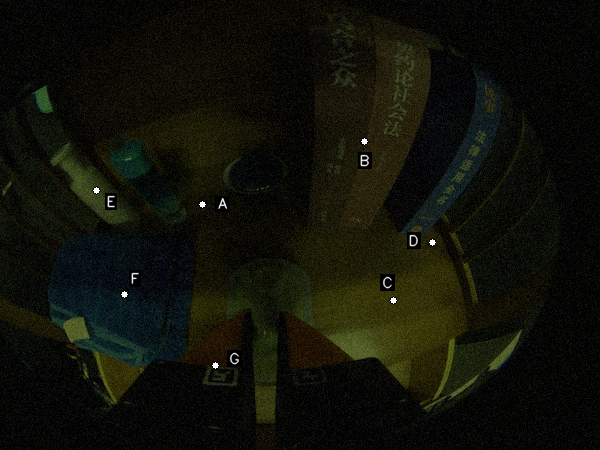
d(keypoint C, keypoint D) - 108 mm
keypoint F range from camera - 118 mm
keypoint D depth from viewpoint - 231 mm
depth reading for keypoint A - 258 mm
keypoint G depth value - 60 mm
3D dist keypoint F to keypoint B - 237 mm
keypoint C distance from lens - 191 mm
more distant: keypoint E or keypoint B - keypoint E
